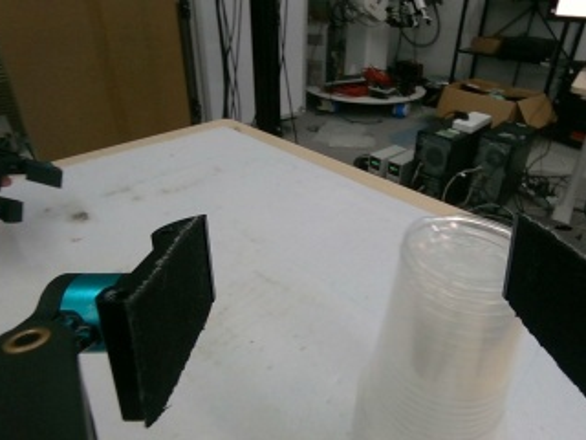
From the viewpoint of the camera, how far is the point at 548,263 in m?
0.081

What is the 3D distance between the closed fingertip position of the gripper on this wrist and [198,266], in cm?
4.2

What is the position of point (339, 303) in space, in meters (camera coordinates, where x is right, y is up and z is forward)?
(0.045, -0.080, 0.380)

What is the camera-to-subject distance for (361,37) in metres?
3.133

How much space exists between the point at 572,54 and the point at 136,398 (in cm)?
340.4

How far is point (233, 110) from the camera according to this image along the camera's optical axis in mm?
1476

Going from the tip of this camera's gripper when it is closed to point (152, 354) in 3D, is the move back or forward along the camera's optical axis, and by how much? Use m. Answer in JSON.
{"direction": "back", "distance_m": 0.040}

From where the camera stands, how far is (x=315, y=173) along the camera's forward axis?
0.625 meters

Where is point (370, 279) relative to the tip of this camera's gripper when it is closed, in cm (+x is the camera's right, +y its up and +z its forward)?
(6.6, -5.5, 29.7)

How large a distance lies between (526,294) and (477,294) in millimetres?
38

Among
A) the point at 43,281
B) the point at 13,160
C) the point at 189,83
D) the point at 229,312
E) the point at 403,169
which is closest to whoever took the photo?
the point at 229,312

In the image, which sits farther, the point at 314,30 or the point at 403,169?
the point at 314,30

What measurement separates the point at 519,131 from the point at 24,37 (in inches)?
81.87

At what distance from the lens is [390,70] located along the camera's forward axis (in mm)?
3354

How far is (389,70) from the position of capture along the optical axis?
3358 millimetres

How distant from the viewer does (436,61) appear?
3.372 metres

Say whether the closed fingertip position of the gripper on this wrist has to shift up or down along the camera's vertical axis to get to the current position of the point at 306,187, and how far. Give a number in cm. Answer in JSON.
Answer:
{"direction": "up", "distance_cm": 5.3}

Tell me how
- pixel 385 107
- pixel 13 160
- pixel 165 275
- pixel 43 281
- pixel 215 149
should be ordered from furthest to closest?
pixel 385 107 > pixel 215 149 > pixel 13 160 > pixel 43 281 > pixel 165 275

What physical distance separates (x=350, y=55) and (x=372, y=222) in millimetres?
3104

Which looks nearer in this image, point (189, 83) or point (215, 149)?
point (215, 149)

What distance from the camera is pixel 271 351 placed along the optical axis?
13.17 inches

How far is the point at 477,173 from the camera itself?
5.724 ft

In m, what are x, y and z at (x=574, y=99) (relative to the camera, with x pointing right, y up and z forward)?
(1.863, 0.796, 2.510)

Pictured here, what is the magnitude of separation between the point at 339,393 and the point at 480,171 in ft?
5.513

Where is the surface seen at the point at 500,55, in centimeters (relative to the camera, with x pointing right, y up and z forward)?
(152.8, 120.5, 281.9)

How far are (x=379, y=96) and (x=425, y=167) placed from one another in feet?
4.874
